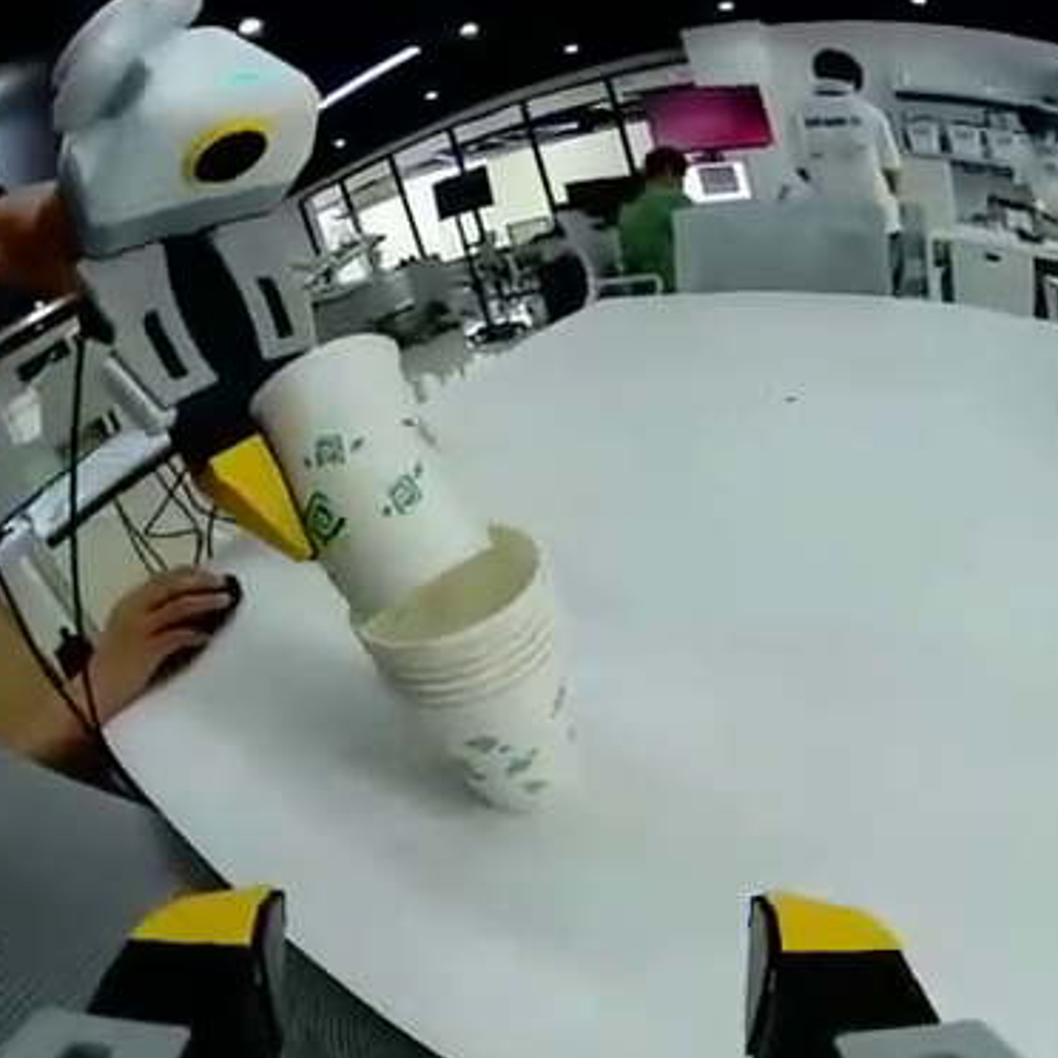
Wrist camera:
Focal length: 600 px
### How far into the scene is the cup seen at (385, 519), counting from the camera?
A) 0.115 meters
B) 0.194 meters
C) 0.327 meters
B)

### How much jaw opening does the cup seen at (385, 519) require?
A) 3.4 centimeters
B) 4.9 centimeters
B)

